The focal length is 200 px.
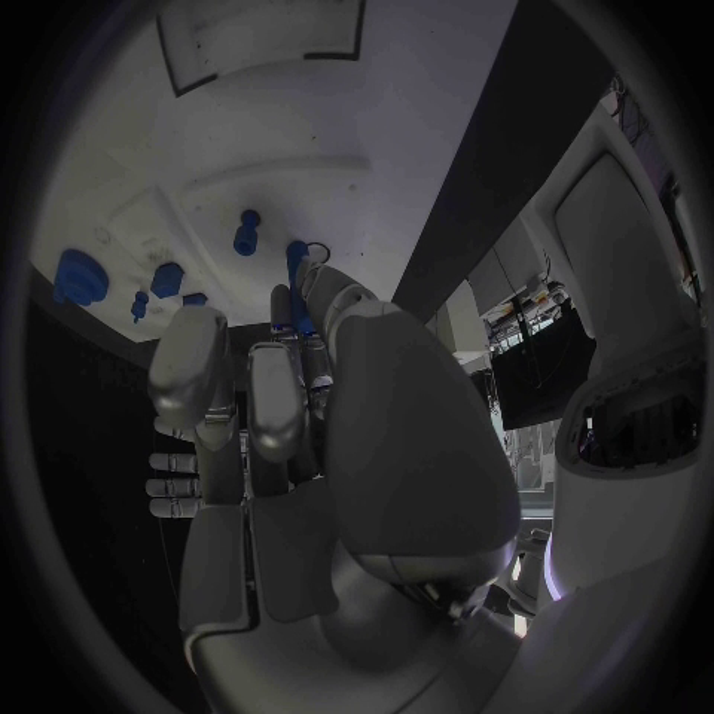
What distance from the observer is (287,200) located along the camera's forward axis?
0.099 meters

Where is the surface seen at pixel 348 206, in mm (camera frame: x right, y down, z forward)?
(-2, -74, 110)

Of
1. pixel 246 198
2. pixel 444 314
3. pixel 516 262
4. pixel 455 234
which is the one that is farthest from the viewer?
pixel 444 314

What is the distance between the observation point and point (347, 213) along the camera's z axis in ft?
0.376

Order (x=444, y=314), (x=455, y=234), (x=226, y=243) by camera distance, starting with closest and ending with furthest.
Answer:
(x=226, y=243)
(x=455, y=234)
(x=444, y=314)

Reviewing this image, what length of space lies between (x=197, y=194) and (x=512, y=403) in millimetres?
1258

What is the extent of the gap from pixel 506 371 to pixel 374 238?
3.805ft

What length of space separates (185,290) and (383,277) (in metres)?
0.189

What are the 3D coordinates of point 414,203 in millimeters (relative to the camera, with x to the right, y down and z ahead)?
(42, -85, 119)

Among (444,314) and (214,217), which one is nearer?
(214,217)

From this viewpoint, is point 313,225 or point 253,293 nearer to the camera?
point 313,225

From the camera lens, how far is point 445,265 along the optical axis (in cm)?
18.6

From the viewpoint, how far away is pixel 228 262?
13.2 cm

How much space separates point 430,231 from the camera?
0.144 meters

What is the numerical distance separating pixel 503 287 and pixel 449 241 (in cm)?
93.8

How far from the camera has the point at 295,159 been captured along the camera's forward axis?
0.082 m

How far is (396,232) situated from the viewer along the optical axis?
0.464 ft

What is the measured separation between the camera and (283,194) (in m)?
0.095

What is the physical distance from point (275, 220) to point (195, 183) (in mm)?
54

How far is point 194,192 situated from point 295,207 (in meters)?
0.063

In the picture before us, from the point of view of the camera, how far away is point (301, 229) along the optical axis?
121 millimetres

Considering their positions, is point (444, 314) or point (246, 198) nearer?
point (246, 198)

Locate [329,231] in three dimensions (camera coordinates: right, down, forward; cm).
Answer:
(-1.6, -6.9, 12.6)
